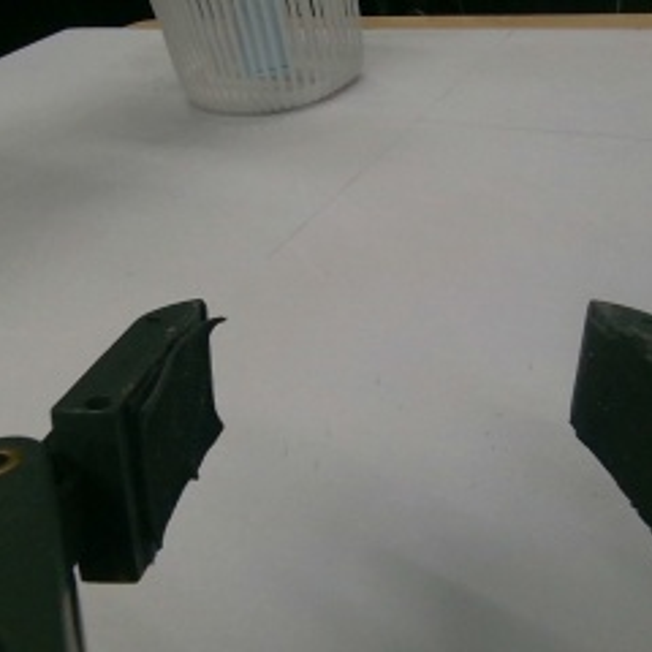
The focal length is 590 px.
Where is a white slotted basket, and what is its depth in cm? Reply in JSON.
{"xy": [264, 52], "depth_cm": 33.0}
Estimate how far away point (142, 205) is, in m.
0.30
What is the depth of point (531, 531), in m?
0.14
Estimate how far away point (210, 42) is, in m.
0.33
